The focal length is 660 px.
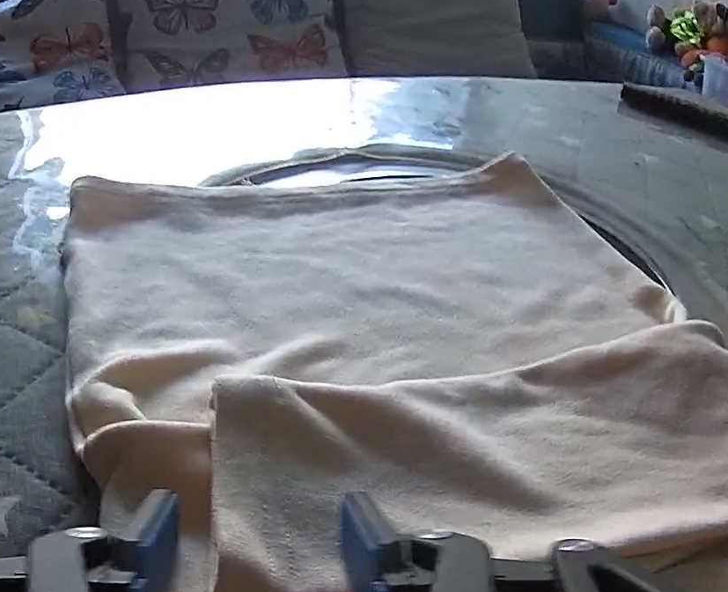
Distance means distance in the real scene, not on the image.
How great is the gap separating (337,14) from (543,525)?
186.8 cm

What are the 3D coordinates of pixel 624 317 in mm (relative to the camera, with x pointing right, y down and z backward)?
(128, 8, -304)

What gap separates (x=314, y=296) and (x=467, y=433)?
11.4cm

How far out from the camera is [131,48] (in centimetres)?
159.4

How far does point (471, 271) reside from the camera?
0.324 metres

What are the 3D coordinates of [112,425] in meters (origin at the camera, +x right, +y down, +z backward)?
(-0.074, 0.038, -0.182)

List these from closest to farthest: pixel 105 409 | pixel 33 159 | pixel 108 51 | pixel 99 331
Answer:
pixel 105 409
pixel 99 331
pixel 33 159
pixel 108 51

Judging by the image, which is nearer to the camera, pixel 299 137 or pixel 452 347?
pixel 452 347

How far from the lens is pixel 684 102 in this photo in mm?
669

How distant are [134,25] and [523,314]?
1.629 m

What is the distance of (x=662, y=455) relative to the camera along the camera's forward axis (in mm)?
208

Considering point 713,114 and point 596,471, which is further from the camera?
point 713,114

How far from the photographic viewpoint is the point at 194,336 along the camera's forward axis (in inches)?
10.10

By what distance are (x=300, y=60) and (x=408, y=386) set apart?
5.505ft

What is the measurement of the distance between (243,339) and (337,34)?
172.4 cm

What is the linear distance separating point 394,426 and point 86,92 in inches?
59.94

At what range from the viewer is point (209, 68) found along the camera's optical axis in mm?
1649

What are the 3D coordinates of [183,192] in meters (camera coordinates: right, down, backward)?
(-0.099, -0.058, -0.352)

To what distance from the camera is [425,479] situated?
18.9 cm

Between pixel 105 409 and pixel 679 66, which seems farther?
pixel 679 66

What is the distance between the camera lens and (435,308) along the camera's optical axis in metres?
0.293

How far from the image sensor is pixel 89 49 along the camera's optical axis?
1.528 metres

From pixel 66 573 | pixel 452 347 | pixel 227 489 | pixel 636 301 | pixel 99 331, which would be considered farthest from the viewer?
pixel 636 301
